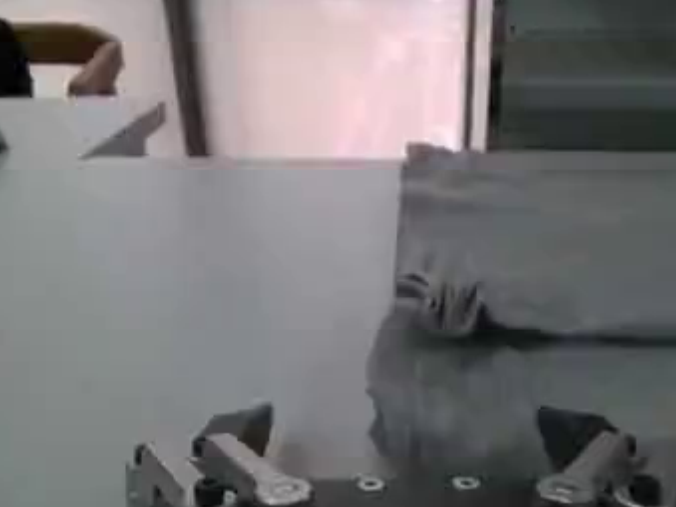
Camera-to-pixel x=631, y=410 range?
240mm

How far from the camera would you say pixel x=525, y=286 is?
317mm

In terms of depth, which comes first from the camera: pixel x=463, y=446 or pixel x=126, y=80?
pixel x=463, y=446

How much distance separates the camera from pixel x=663, y=246?
352mm

How far off is pixel x=180, y=134 from whoever took this picture?
1770mm

Depth of pixel x=417, y=30 from the viewer?
1544mm

